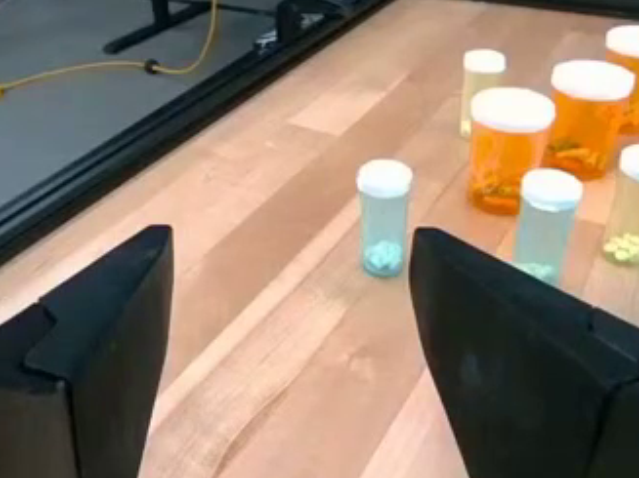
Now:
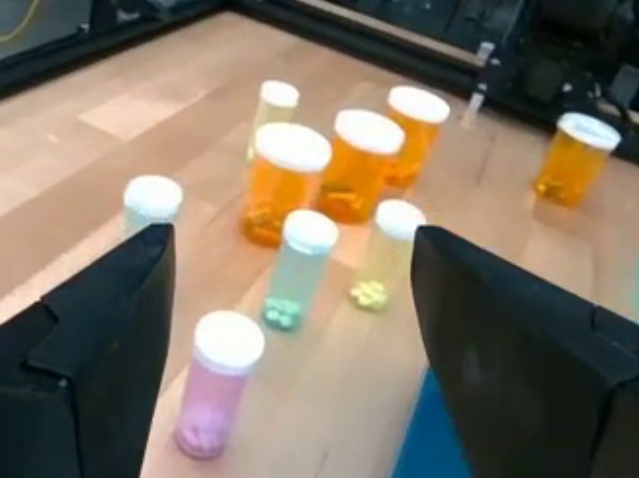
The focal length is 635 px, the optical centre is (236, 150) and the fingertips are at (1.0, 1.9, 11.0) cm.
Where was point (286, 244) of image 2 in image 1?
[527, 206]
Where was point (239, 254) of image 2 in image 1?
[474, 225]
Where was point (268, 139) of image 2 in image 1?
[483, 107]
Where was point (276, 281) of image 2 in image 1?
[520, 247]
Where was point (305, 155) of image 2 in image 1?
[526, 115]
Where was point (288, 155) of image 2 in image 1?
[508, 118]
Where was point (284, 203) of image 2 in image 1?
[513, 168]
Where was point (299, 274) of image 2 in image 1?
[544, 236]
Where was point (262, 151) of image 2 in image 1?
[480, 119]
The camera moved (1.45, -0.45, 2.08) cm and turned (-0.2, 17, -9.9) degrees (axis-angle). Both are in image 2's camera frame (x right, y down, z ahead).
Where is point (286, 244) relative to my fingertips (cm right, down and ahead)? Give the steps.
Match in image 1: (527, 206)
Lens distortion: small, but the shift is too small to rely on once the turn is undone
Depth ~ 30.3 cm
Right of the camera = (x - centre x) * depth / focal length = (286 - 236) * 30.3 / 635 = 2.4 cm
Down from the camera = (y - centre y) * depth / focal length = (244 - 150) * 30.3 / 635 = 4.5 cm
Offset = (right, down, depth) - fingertips = (2.4, 4.5, 30.3) - (1.0, 1.9, 11.0) = (1.4, 2.6, 19.3) cm
Between the fingers? no
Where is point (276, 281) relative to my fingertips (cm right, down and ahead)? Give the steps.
Match in image 1: (520, 247)
Lens distortion: small, but the shift is too small to rely on once the turn is undone
Depth ~ 31.9 cm
Right of the camera = (x - centre x) * depth / focal length = (276 - 236) * 31.9 / 635 = 2.0 cm
Down from the camera = (y - centre y) * depth / focal length = (281 - 150) * 31.9 / 635 = 6.6 cm
Offset = (right, down, depth) - fingertips = (2.0, 6.6, 31.9) - (1.0, 1.9, 11.0) = (1.0, 4.7, 20.9) cm
Between the fingers? no
